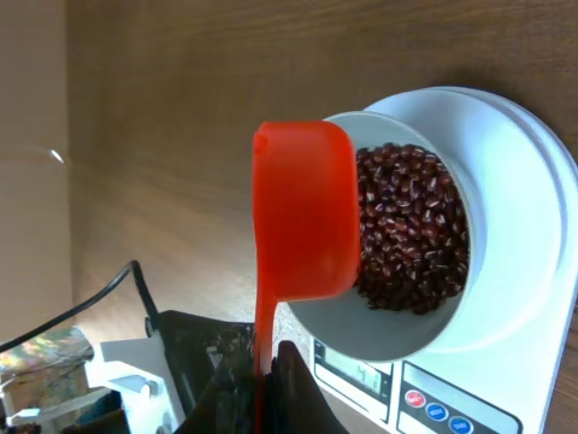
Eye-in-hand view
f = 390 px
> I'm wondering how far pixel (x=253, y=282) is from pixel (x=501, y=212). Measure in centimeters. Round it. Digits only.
25
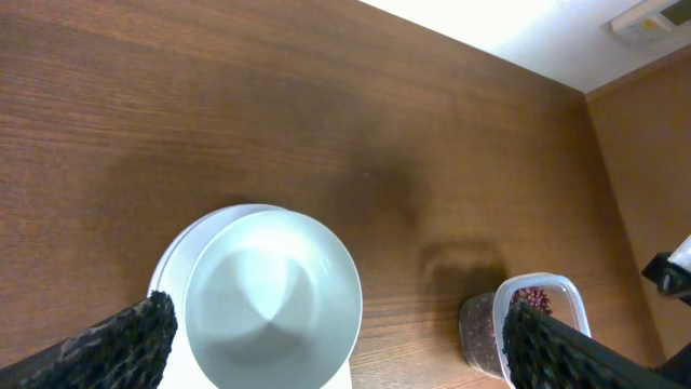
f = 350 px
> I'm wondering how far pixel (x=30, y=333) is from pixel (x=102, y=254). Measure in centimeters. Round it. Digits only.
6
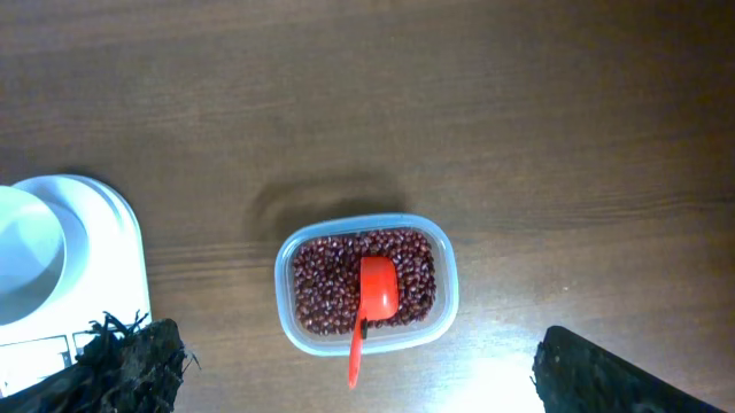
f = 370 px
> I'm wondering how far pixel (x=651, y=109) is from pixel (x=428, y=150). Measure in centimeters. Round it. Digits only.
26
